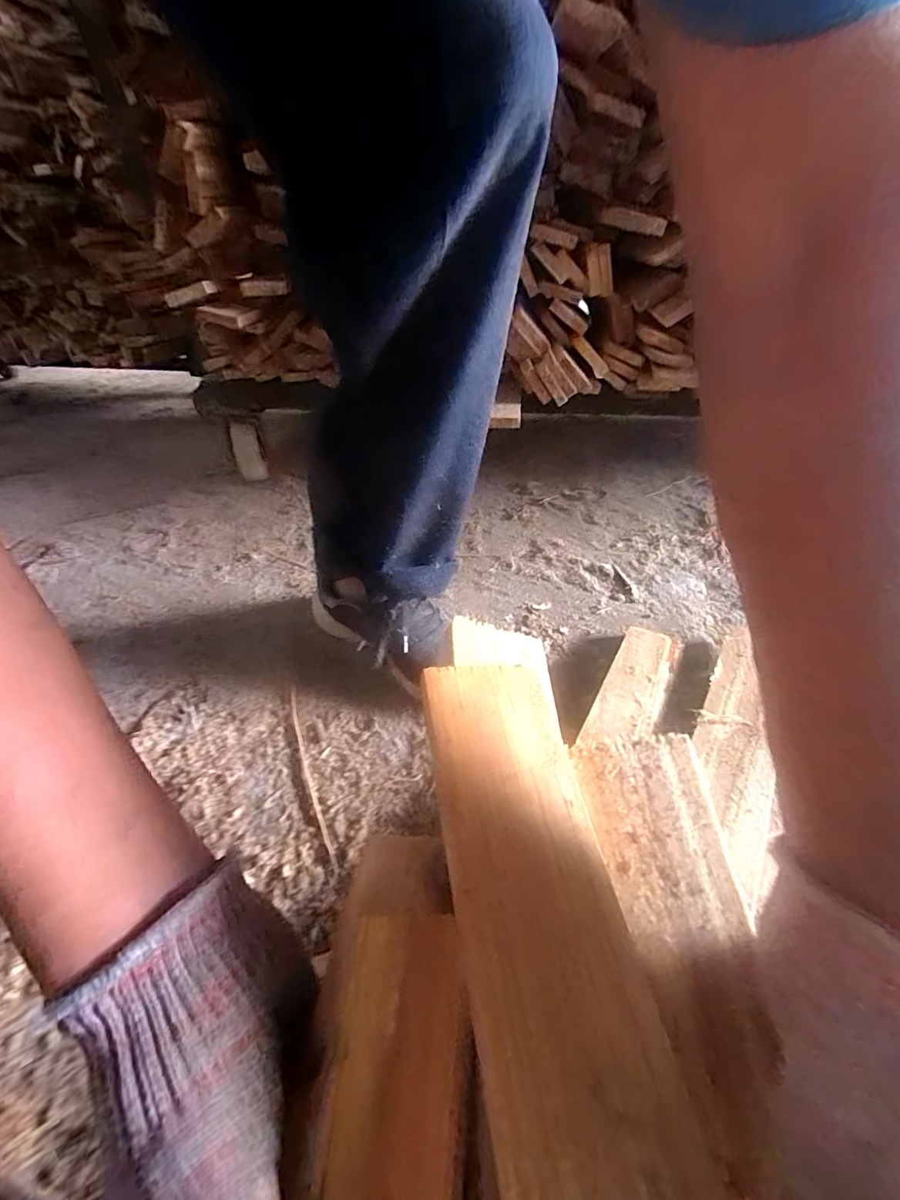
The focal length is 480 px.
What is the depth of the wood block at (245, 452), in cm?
94.4
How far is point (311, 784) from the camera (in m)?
0.465
